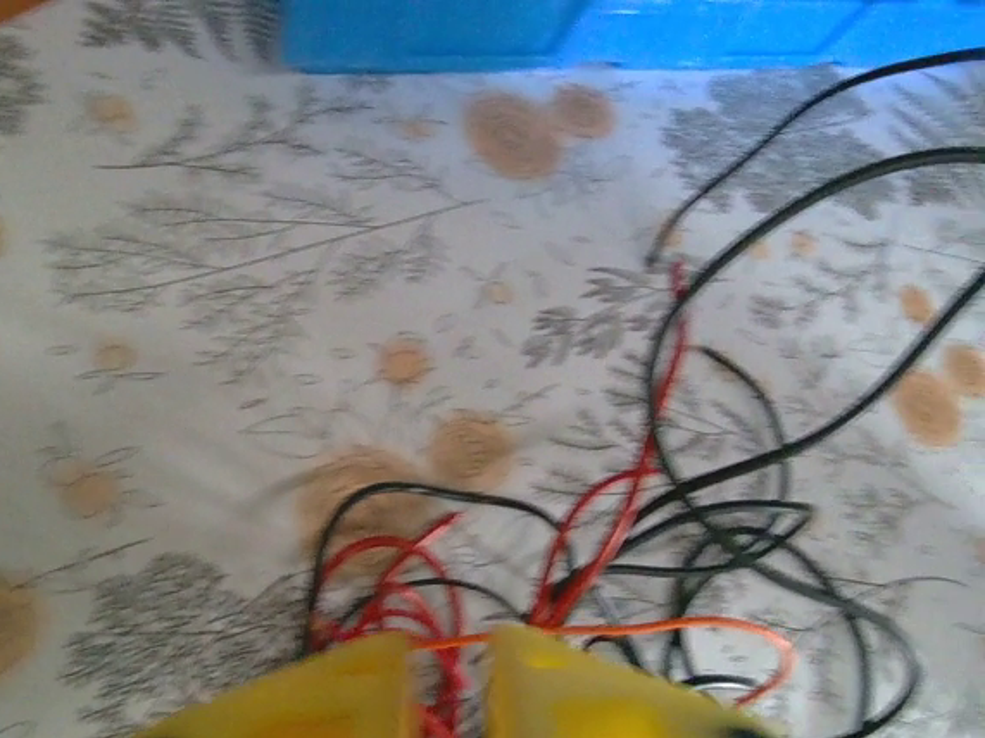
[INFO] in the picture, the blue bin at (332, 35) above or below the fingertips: above
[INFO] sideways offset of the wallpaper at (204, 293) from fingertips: 78 mm to the left
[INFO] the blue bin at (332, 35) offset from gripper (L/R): 39 mm to the left
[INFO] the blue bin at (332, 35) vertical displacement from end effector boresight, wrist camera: 89 mm up
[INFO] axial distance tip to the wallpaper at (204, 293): 143 mm
